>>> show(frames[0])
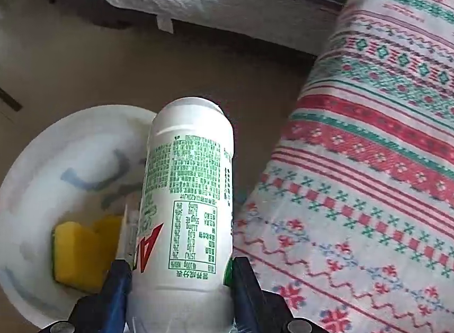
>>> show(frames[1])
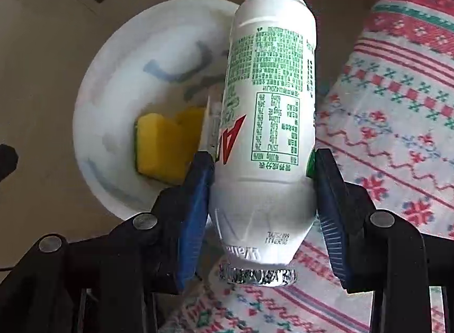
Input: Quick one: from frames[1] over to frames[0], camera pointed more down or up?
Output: up
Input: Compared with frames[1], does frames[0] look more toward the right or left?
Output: right
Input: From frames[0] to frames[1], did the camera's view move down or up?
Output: down
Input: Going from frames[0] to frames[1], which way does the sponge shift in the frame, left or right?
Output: right
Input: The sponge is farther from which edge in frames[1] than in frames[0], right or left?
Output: left
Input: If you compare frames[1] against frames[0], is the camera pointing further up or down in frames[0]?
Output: up
